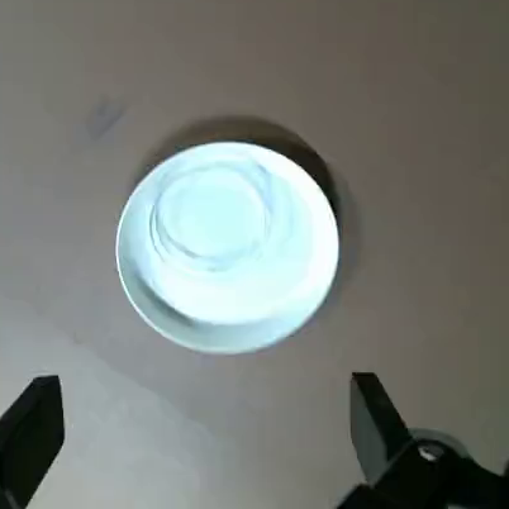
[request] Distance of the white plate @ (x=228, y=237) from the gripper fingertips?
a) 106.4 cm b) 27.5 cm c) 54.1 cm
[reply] b
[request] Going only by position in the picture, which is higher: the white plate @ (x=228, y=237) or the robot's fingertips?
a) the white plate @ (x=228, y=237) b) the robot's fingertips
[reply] a
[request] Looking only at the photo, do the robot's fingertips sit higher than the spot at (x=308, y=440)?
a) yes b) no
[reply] a
